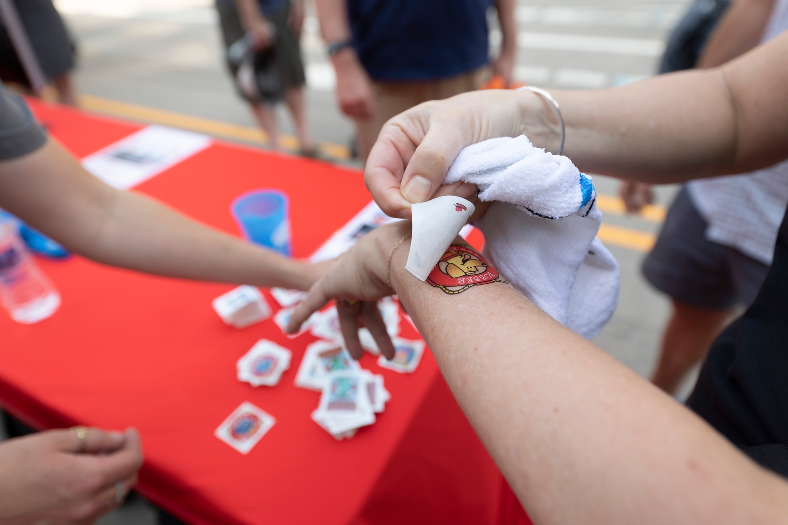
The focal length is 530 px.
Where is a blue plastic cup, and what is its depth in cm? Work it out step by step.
Pixel: (265, 219)
Edge pixels: (244, 193), (291, 255)
Apparent span = √((291 - 244)² + (255 - 193)²) = 78 px
Real span ≈ 11.0 cm
Depth = focal length × real span / apparent span = 530 × 11.0 / 78 = 74.7 cm
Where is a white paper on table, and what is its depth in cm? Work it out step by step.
Pixel: (143, 156)
Edge pixels: (90, 171), (209, 137)
Apparent span = √((209 - 90)² + (171 - 137)²) = 124 px
Real span ≈ 23.7 cm
Depth = focal length × real span / apparent span = 530 × 23.7 / 124 = 101.3 cm
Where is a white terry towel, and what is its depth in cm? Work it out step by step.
Pixel: (542, 230)
Edge pixels: (485, 140), (604, 326)
Apparent span = √((604 - 485)² + (326 - 140)²) = 221 px
Real span ≈ 19.2 cm
Depth = focal length × real span / apparent span = 530 × 19.2 / 221 = 46.0 cm
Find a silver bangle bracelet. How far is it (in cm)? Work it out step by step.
Pixel: (554, 104)
Edge pixels: (533, 86), (563, 150)
Apparent span = √((563 - 533)² + (150 - 86)²) = 71 px
Real span ≈ 6.8 cm
Depth = focal length × real span / apparent span = 530 × 6.8 / 71 = 50.8 cm
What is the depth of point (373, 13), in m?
1.049
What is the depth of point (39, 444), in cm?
50.5
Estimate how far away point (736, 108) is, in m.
0.505
